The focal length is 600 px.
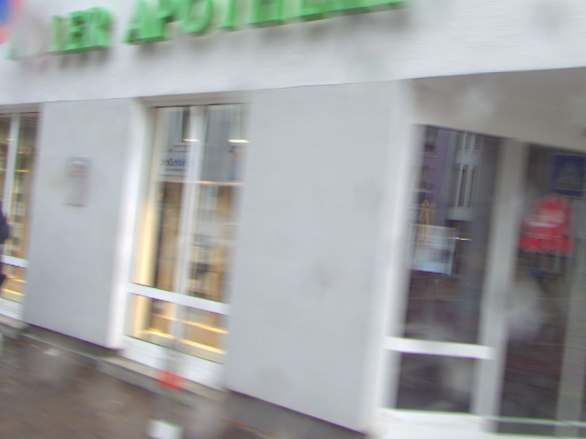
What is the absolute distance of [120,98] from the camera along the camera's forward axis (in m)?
5.69

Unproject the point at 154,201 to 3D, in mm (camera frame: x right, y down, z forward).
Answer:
(-1272, -151, 5763)

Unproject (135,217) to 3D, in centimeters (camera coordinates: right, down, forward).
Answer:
(-142, -1, 565)

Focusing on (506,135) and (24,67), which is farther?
(24,67)

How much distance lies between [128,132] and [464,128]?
9.97 ft

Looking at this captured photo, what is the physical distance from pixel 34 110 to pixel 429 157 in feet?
17.1

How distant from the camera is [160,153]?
577cm

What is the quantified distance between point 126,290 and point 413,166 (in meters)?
3.01

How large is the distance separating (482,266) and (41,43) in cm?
526

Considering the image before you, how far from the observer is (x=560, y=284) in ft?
20.8

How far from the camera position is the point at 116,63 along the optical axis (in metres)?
5.76

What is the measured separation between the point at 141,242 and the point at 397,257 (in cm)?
273

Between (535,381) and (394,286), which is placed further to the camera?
(535,381)

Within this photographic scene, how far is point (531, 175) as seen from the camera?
826cm

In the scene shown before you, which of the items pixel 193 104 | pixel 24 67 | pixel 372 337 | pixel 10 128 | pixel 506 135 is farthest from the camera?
pixel 10 128

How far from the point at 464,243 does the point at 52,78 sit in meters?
5.91

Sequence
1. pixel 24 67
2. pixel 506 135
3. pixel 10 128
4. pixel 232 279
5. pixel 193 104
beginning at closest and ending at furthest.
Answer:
pixel 506 135 < pixel 232 279 < pixel 193 104 < pixel 24 67 < pixel 10 128

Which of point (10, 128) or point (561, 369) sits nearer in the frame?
point (561, 369)

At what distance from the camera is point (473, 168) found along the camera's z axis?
881 centimetres

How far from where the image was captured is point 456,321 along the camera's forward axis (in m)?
7.24

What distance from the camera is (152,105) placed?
5.62 metres

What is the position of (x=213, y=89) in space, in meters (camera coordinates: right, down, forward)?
(-0.61, -0.99, 4.90)

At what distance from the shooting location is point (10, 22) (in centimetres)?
426
